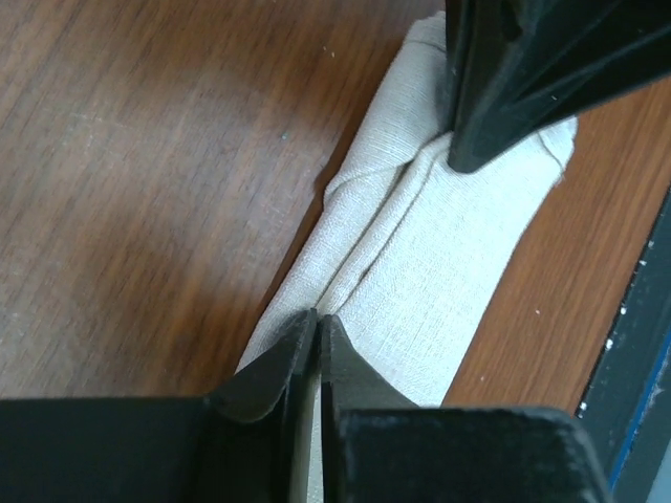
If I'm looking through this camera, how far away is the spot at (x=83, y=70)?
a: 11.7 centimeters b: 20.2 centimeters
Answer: a
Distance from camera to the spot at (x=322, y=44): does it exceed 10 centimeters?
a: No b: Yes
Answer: b
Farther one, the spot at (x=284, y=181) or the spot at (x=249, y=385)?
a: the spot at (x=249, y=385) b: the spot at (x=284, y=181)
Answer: b
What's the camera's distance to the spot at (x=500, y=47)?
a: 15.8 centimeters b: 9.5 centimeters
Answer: b
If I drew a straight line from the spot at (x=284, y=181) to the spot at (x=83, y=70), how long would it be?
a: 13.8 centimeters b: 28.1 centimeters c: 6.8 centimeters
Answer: c
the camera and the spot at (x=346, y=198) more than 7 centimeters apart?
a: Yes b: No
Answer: a
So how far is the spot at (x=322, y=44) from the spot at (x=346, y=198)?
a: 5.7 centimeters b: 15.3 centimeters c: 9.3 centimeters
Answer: a
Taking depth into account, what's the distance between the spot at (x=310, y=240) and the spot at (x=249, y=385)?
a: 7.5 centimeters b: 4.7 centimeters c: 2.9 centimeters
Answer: a
